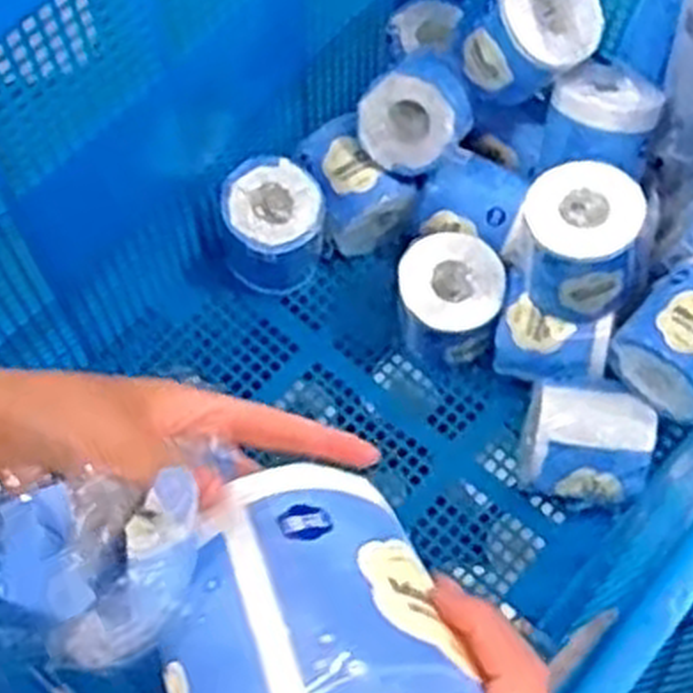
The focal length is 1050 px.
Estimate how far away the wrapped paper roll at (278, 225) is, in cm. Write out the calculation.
Endpoints: (271, 156), (271, 294)
Real span ≈ 14.3 cm
Span in pixels = 294 − 156 = 138 px
Depth = focal length × real span ÷ span in pixels = 1050 × 14.3 ÷ 138 = 108.8 cm
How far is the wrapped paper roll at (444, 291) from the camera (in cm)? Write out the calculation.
Endpoints: (449, 230), (449, 368)
Real span ≈ 13.9 cm
Span in pixels = 368 − 230 = 138 px
Depth = focal length × real span ÷ span in pixels = 1050 × 13.9 ÷ 138 = 105.8 cm
